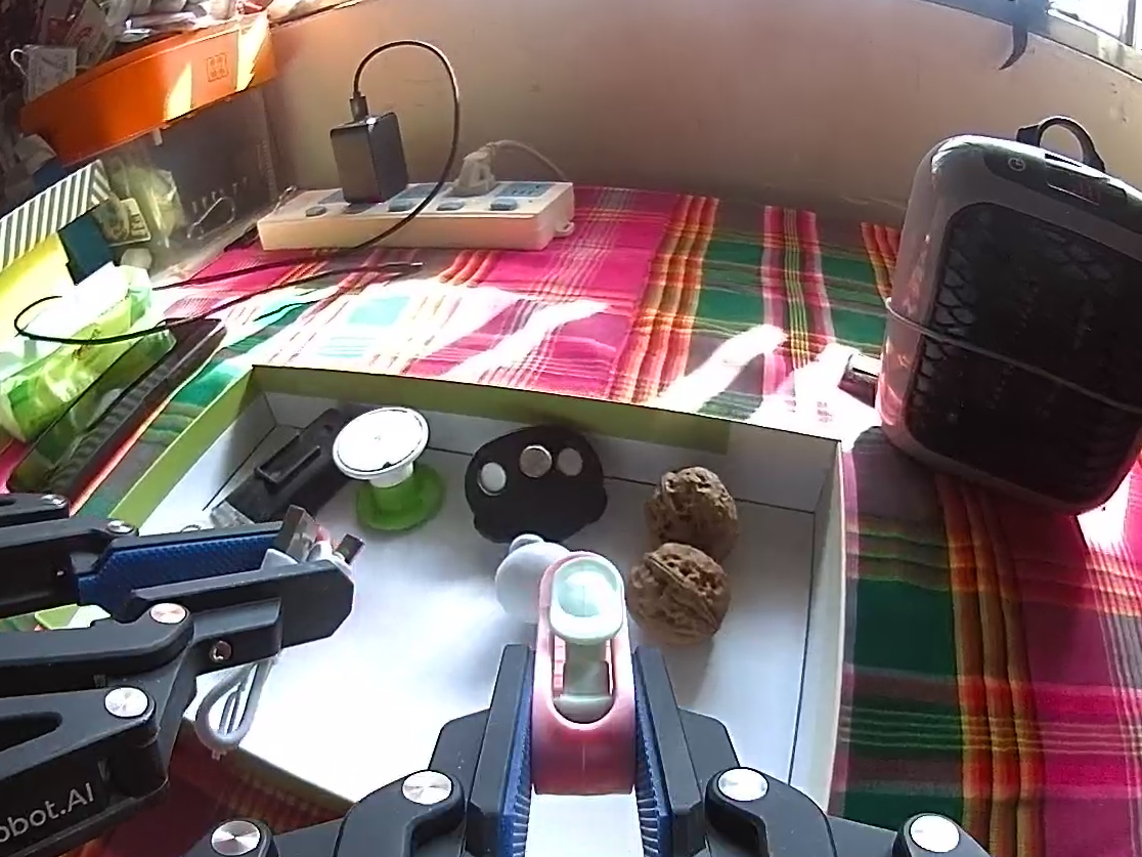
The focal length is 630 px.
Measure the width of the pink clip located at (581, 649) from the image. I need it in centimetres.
The pink clip located at (581, 649) is approximately 1.7cm in width.
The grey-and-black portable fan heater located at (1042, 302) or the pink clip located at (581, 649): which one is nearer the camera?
For the grey-and-black portable fan heater located at (1042, 302) versus the pink clip located at (581, 649), closer to the camera is the pink clip.
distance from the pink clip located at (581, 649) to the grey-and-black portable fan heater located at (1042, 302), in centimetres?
The distance separating the pink clip located at (581, 649) and the grey-and-black portable fan heater located at (1042, 302) is roughly 18.3cm.
